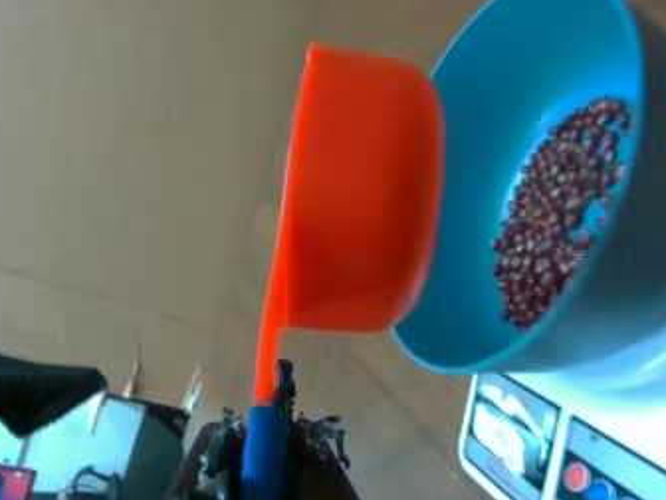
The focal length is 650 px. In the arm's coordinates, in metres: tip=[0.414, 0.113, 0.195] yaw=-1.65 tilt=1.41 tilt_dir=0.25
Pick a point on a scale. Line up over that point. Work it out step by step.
Scale: at (615, 445)
Spot straight below the gripper: right of the image
Offset right in the image ~ -0.083 m
Offset up in the image ~ 0.077 m
Image right, in the arm's axes = (cos(yaw), sin(yaw)) = (cos(-1.65), sin(-1.65)) = (-0.079, -0.997)
Image up, in the arm's axes = (-sin(yaw), cos(yaw)) = (0.997, -0.079)
Move = offset right * image right + offset up * image up = -0.083 * (-0.079, -0.997) + 0.077 * (0.997, -0.079) = (0.083, 0.077) m
Goal = tip + move = (0.414, 0.113) + (0.083, 0.077) = (0.497, 0.190) m
Distance to move = sqrt(0.083**2 + 0.077**2) = 0.113 m
Already lined up (within 0.02 m)? 0.113 >= 0.02, so no
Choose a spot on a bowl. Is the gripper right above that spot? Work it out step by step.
Bowl: at (557, 46)
Spot straight below the gripper: right of the image
Offset right in the image ~ 0.000 m
Offset up in the image ~ 0.221 m
Image right, in the arm's axes = (cos(yaw), sin(yaw)) = (cos(-1.65), sin(-1.65)) = (-0.079, -0.997)
Image up, in the arm's axes = (-sin(yaw), cos(yaw)) = (0.997, -0.079)
Move = offset right * image right + offset up * image up = 0.000 * (-0.079, -0.997) + 0.221 * (0.997, -0.079) = (0.220, -0.017) m
Goal = tip + move = (0.414, 0.113) + (0.220, -0.017) = (0.634, 0.096) m
Distance to move = sqrt(0.220**2 + (-0.017)**2) = 0.221 m
Lined up (within 0.02 m)? 0.221 >= 0.02, so no
